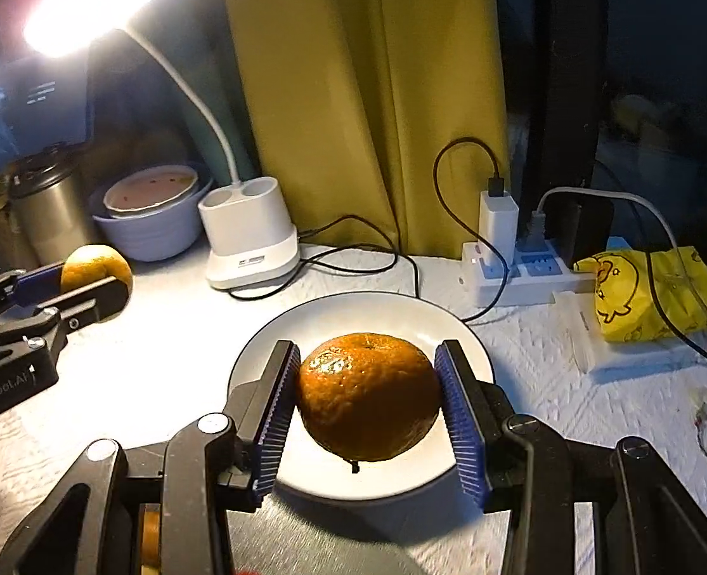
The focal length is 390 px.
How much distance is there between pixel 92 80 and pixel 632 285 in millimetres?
636

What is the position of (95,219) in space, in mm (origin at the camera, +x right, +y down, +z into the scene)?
(-274, -65, 345)

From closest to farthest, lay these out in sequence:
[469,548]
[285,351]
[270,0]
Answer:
[285,351] → [469,548] → [270,0]

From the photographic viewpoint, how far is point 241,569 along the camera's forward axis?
171mm

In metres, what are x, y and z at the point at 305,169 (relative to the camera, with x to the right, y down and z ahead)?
(-0.050, -0.120, 0.385)

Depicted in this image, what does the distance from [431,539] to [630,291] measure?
0.714 ft

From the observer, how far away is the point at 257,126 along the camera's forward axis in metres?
0.37

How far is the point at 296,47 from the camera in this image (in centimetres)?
28.7

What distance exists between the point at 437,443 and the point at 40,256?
39.9 centimetres

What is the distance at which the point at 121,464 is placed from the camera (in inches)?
2.62

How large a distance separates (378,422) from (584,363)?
8.84 inches

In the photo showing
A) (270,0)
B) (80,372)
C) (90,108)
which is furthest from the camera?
(90,108)

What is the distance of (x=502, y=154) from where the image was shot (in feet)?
1.00

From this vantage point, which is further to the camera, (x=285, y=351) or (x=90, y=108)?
(x=90, y=108)

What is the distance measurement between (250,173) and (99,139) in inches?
9.15

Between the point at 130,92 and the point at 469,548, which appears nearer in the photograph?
the point at 469,548

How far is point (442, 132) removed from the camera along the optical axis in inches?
12.39

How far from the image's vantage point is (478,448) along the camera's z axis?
7.4 cm

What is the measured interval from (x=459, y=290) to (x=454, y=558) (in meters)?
0.24

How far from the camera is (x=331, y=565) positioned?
0.17 m

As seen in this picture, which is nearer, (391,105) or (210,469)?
(210,469)

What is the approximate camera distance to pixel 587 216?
28.4cm

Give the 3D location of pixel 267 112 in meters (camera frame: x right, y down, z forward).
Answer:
(-0.086, -0.172, 0.353)
